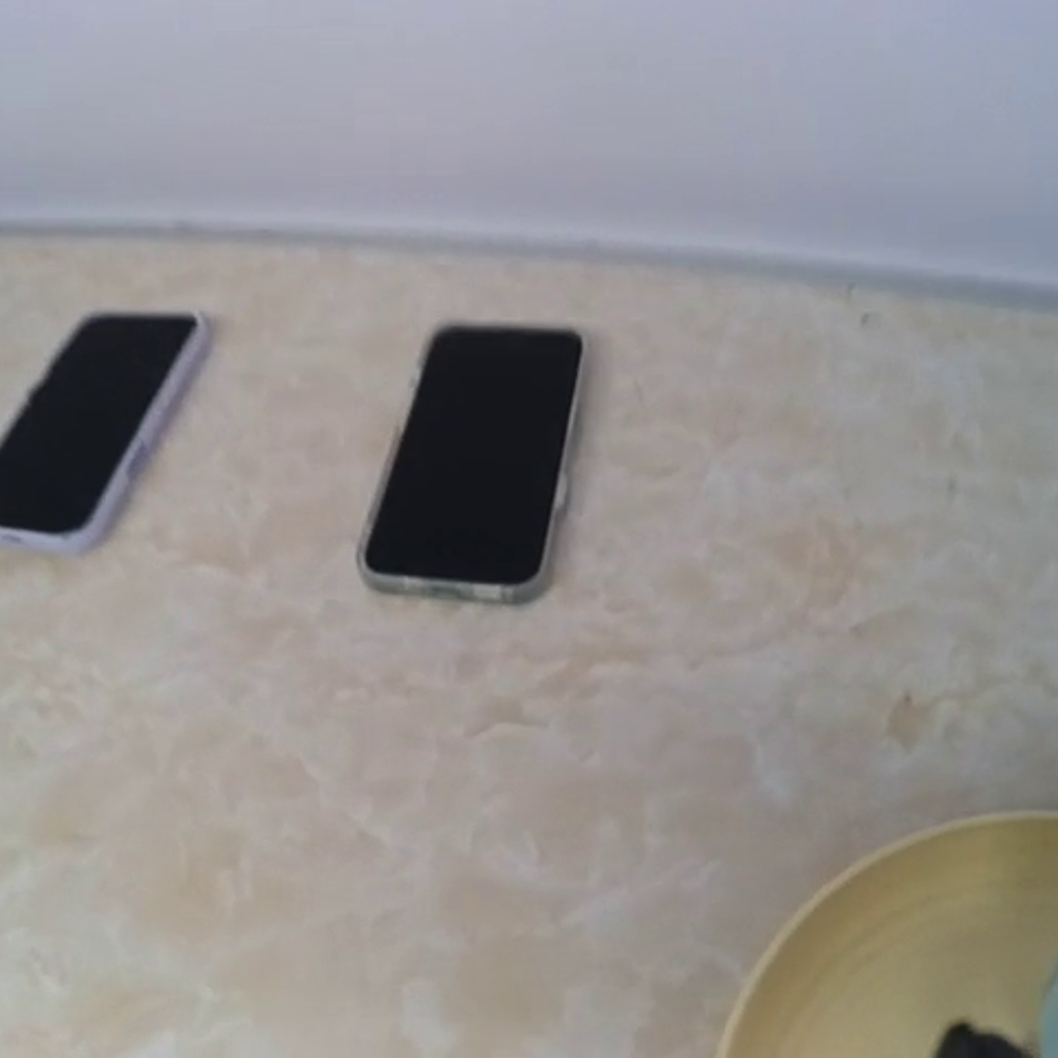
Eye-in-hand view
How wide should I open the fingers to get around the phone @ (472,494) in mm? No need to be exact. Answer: 75 mm
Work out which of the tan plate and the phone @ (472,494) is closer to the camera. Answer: The tan plate
